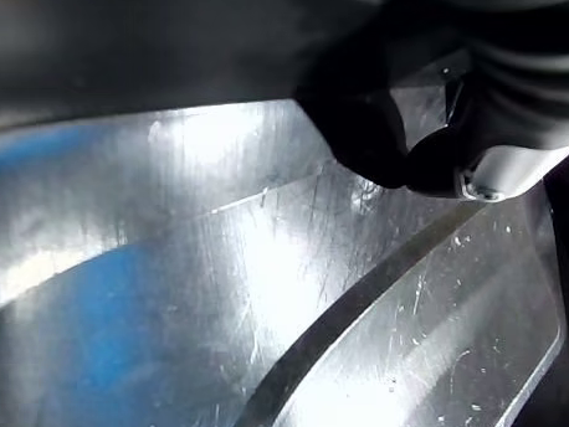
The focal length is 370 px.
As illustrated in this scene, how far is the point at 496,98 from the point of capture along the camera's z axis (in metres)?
0.08

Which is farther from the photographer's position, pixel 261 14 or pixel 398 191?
pixel 398 191

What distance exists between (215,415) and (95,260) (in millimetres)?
66

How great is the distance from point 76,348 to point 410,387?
4.98 inches

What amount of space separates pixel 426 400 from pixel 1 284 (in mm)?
161

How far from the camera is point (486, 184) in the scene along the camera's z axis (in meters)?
0.10

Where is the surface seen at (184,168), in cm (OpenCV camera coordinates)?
(-3.3, -1.5, 12.6)

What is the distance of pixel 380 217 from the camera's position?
0.463ft

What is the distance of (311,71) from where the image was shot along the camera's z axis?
0.12 meters

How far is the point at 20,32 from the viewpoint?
0.08 m

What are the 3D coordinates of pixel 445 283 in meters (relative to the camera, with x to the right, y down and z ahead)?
(0.072, 0.031, 0.166)

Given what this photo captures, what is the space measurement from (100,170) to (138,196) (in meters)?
0.01

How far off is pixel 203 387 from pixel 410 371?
0.09 metres

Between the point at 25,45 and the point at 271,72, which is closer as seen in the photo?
the point at 25,45

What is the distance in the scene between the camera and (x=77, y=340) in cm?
11.5

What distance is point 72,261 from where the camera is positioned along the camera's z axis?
115mm

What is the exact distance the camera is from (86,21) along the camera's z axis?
0.08 m

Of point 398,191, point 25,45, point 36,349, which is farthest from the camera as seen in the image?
point 398,191

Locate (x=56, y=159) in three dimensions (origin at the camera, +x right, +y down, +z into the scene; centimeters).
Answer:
(-6.8, -1.6, 11.3)

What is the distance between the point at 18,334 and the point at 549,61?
0.14 meters

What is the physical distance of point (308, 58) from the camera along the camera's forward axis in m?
0.12

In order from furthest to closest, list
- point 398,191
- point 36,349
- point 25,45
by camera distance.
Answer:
point 398,191, point 36,349, point 25,45

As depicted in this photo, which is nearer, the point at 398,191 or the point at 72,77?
the point at 72,77
